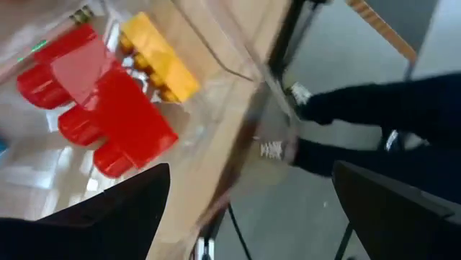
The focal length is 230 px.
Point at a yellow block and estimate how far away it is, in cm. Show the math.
Position in the image: (159, 58)
Endpoints: (143, 70), (172, 47)
Apparent size = √((172 - 143)² + (70 - 47)²) = 37 px
Real size ≈ 2.9 cm
Distance = focal length · real size / apparent size = 230 · 2.9 / 37 = 18.0 cm
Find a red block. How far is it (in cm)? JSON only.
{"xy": [101, 101], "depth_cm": 15.5}
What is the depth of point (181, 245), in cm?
23.6
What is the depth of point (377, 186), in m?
0.077
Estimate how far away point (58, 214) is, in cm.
6.1
